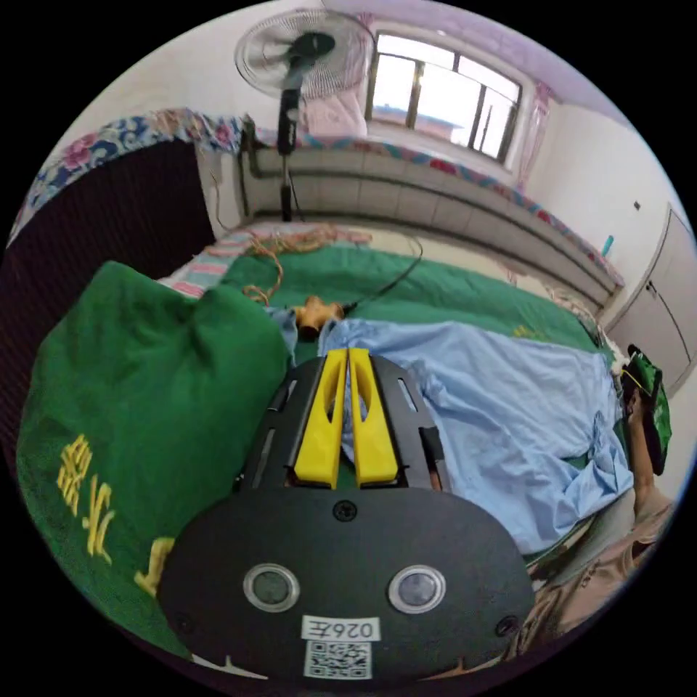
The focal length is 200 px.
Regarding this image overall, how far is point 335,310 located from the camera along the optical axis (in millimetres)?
449

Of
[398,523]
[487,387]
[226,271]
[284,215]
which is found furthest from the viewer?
[284,215]

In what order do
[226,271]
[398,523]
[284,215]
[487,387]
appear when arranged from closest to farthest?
[398,523] < [487,387] < [226,271] < [284,215]

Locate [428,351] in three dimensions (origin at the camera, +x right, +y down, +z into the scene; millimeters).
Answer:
(171, -7, 429)

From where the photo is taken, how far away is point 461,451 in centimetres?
29.2

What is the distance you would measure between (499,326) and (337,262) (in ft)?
1.799

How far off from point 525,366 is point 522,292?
1.468ft

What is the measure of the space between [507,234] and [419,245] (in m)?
1.083

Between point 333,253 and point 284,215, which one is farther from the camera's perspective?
point 284,215

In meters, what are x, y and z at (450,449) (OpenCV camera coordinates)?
(0.166, 0.159, 0.294)

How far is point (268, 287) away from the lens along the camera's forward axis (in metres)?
0.529

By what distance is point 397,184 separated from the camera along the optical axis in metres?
1.004

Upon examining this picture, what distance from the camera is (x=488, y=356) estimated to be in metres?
0.422

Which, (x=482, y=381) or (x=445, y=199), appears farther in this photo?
(x=445, y=199)

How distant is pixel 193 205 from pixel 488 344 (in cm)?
114.3

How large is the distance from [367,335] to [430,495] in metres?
0.387

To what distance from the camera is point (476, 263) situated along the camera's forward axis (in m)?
0.768

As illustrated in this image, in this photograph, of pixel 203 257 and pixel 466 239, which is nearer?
pixel 203 257

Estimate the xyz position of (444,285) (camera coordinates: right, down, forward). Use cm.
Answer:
(29.8, -21.7, 58.6)

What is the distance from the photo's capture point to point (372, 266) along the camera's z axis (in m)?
0.590

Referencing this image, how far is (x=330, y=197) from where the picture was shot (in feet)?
3.645

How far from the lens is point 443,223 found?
3.889 feet

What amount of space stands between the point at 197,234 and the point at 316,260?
0.587 meters
